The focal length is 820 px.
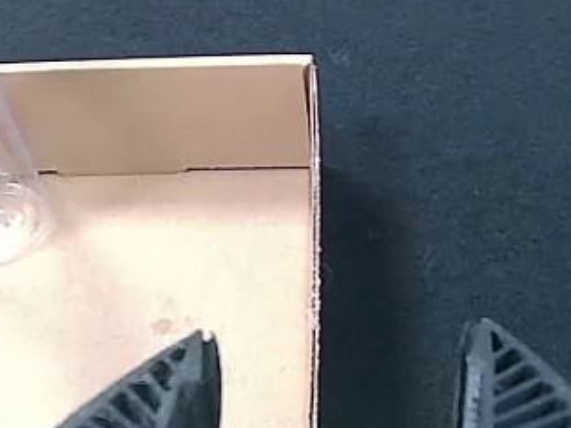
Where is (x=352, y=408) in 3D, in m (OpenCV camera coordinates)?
(0.019, 0.057, 0.238)

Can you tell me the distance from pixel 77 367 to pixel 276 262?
7.1cm

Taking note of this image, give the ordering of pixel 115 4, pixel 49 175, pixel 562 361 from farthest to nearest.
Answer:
1. pixel 115 4
2. pixel 49 175
3. pixel 562 361

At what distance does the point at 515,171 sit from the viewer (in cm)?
28.9

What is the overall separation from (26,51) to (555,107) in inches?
8.51

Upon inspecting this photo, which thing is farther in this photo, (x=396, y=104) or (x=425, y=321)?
(x=396, y=104)

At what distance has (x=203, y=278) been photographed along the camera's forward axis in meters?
0.267

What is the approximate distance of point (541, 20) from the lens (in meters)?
0.338

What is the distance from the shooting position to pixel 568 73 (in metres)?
0.317

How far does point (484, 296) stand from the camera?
0.258 m

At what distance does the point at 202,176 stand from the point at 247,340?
70 millimetres

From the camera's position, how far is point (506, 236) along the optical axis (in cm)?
27.2

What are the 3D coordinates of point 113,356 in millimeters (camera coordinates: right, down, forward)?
(-53, 44, 252)

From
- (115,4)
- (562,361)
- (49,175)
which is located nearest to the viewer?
(562,361)

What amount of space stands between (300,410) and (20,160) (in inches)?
4.69

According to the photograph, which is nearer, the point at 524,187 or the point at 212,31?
the point at 524,187

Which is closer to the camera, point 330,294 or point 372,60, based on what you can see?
point 330,294

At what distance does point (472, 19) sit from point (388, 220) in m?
0.112

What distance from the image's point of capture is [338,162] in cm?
29.7

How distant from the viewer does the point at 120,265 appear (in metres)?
0.273

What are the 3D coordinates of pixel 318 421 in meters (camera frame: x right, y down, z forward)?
(0.009, 0.060, 0.236)

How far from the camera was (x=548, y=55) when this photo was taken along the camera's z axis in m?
0.324

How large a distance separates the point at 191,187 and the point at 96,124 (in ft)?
0.128
